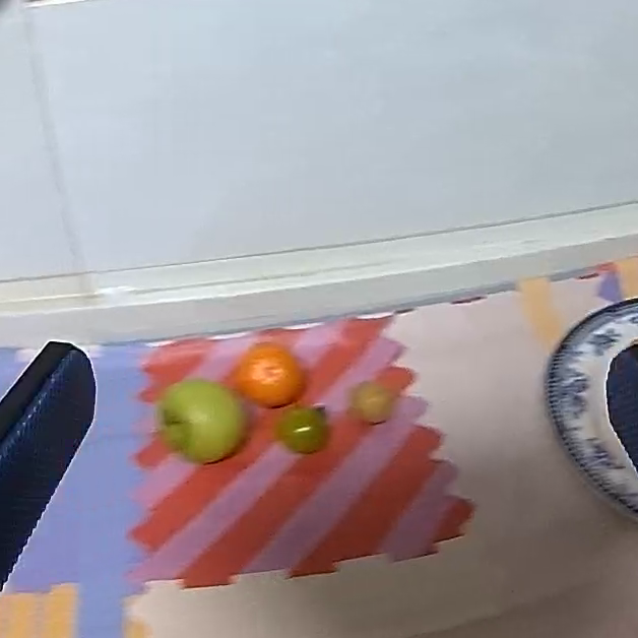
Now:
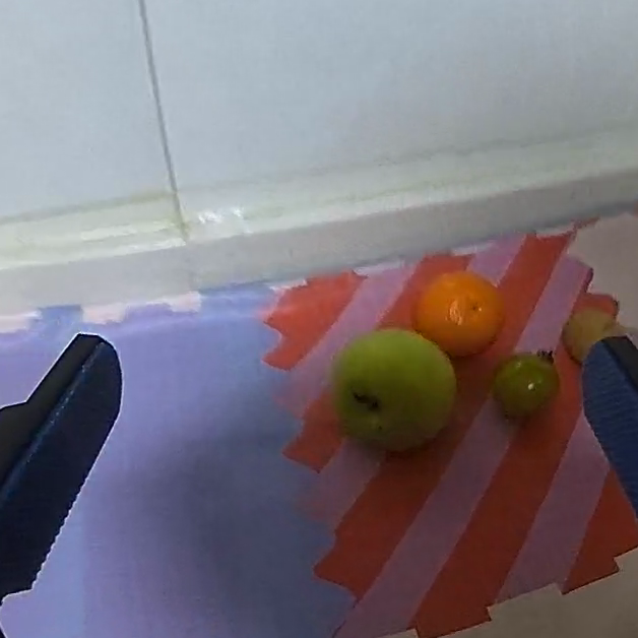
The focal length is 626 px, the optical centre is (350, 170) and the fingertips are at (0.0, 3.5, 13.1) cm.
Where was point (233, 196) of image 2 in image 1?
[124, 278]
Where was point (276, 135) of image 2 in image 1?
[151, 237]
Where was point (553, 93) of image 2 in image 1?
[372, 206]
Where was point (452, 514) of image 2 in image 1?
[228, 511]
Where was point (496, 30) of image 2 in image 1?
[316, 160]
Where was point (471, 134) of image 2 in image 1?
[312, 237]
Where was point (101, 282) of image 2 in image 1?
[32, 333]
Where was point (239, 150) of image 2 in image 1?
[126, 247]
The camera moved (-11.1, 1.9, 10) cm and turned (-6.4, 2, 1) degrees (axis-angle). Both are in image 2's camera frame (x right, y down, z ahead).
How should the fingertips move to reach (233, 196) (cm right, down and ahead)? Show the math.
Same point in image 1: (124, 278)
Lens distortion: too large to triangulate
Estimated depth ≈ 30.7 cm
Right of the camera = (x - centre x) · depth / focal length = (233 - 350) · 30.7 / 626 = -5.7 cm
Down from the camera = (y - centre y) · depth / focal length = (196 - 170) · 30.7 / 626 = 1.3 cm
Offset = (right, down, depth) - fingertips = (-5.7, 1.3, 30.7) - (0.0, 3.5, 13.1) = (-5.7, -2.2, 17.6) cm
If I closed now, would that point be between the fingertips? no
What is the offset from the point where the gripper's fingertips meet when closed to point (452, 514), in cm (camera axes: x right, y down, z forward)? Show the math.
Same point in image 1: (228, 511)
Lens distortion: too large to triangulate
Estimated depth ≈ 21.0 cm
Right of the camera ≈ 3.9 cm
Down from the camera ≈ 13.1 cm
Offset = (right, down, depth) - fingertips = (3.9, 13.1, 21.0) - (0.0, 3.5, 13.1) = (3.9, 9.6, 7.9) cm
If I closed now, would that point be between the fingertips? no
